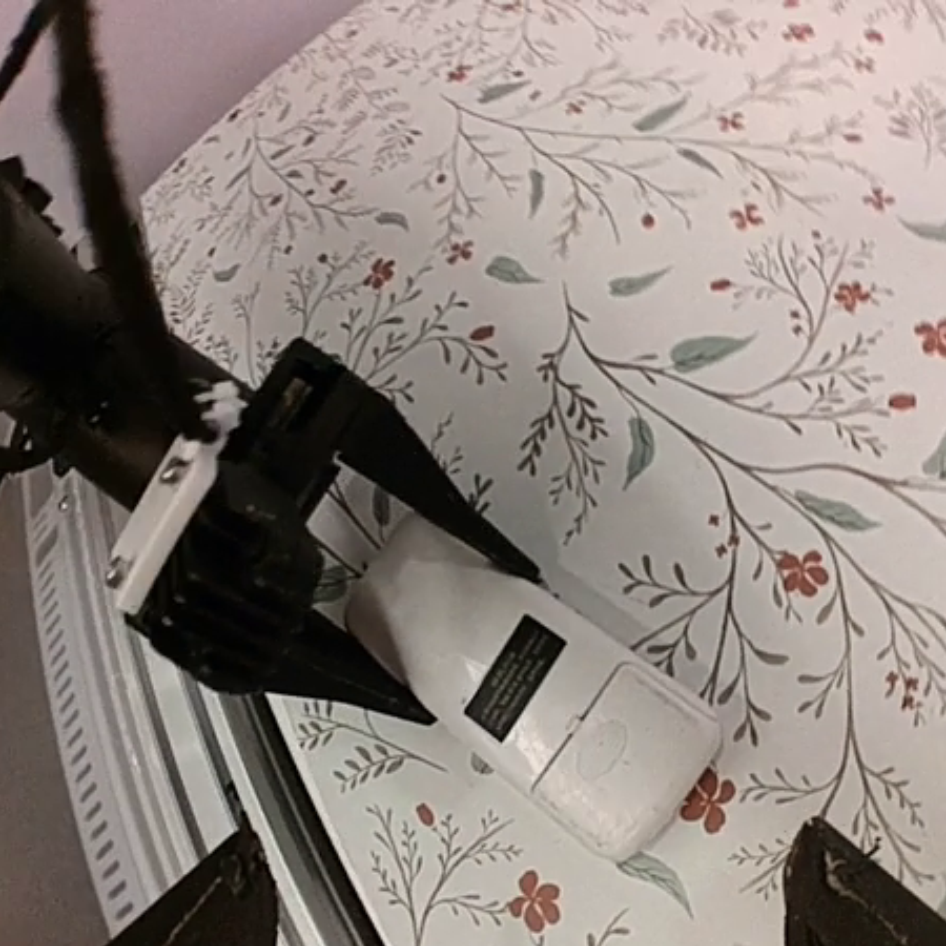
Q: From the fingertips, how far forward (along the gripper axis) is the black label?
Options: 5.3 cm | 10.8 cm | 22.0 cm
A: 10.8 cm
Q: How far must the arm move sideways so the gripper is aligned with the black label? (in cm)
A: left by 0.1 cm
